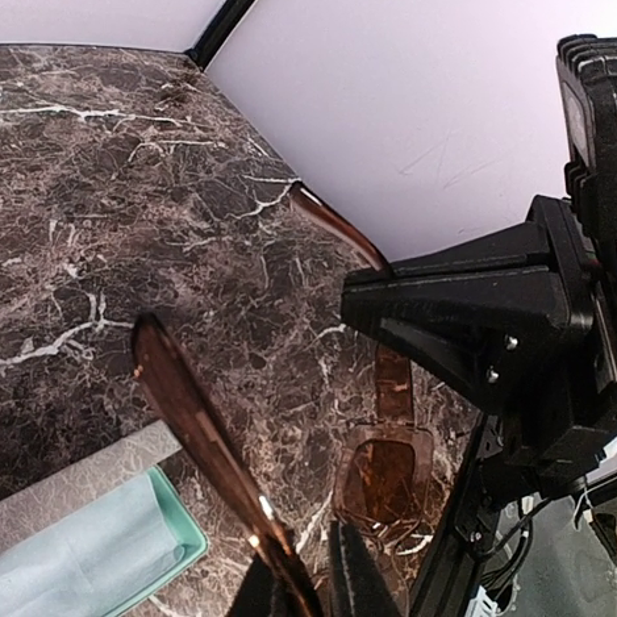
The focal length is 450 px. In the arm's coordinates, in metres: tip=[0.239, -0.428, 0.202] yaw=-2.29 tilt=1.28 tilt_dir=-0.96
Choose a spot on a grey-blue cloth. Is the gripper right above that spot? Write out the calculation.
Grey-blue cloth: pixel (80, 567)
Where the gripper would land: (102, 591)
Offset right in the image ≈ -0.014 m
Offset up in the image ≈ 0.010 m
Image right, in the arm's axes = (cos(yaw), sin(yaw)) = (cos(-2.29), sin(-2.29)) = (-0.659, -0.752)
Image up, in the arm's axes = (-sin(yaw), cos(yaw)) = (0.752, -0.659)
Move = offset right × image right + offset up × image up = -0.014 × (-0.659, -0.752) + 0.010 × (0.752, -0.659) = (0.017, 0.004) m
New position = tip + move = (0.239, -0.428) + (0.017, 0.004) = (0.256, -0.424) m
Length of the move = √(0.017² + 0.004²) = 0.017 m
Lined up (within 0.02 m)? 0.017 < 0.02, so yes
